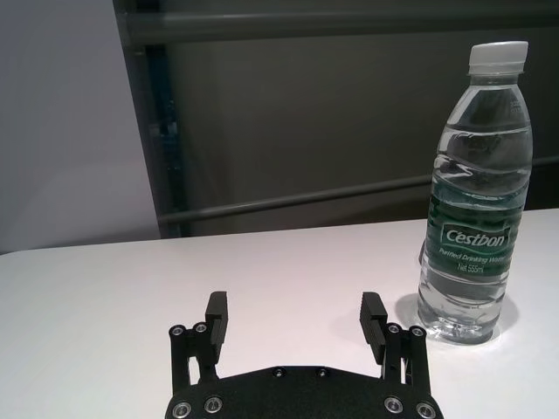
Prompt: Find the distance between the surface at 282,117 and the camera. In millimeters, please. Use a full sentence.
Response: The estimated depth of the surface at 282,117 from the camera is 858 mm.

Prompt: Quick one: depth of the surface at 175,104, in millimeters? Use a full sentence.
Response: In this image, the depth of the surface at 175,104 is roughly 806 mm.

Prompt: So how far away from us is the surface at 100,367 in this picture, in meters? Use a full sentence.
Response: The depth of the surface at 100,367 is 0.279 m.

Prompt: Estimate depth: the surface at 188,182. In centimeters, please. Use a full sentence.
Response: The range from the camera to the surface at 188,182 is 87.5 cm.

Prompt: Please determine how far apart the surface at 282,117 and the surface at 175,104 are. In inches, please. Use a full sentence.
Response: Measured point to point, the surface at 282,117 and the surface at 175,104 are 10.2 in apart.

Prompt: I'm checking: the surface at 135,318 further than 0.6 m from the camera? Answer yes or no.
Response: No.

